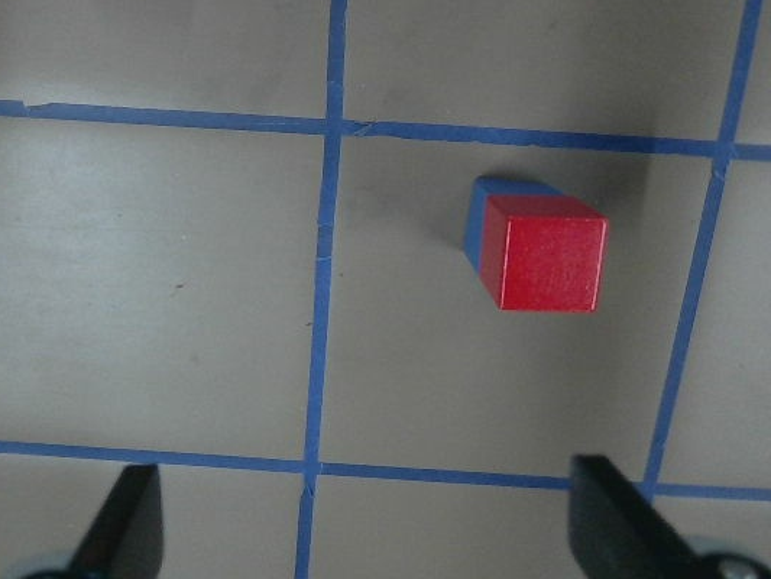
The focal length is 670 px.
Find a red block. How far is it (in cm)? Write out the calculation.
Location: (544, 242)
Edges: (483, 250), (604, 255)
Size in pixels = √((604 − 483)² + (255 − 250)²) = 121 px
Real size ≈ 6.1 cm
Distance = focal length × real size / size in pixels = 670 × 6.1 / 121 = 33.8 cm
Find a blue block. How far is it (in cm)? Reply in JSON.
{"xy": [486, 187], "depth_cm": 39.6}
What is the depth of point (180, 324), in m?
0.451
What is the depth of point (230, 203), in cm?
42.8
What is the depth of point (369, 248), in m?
0.433
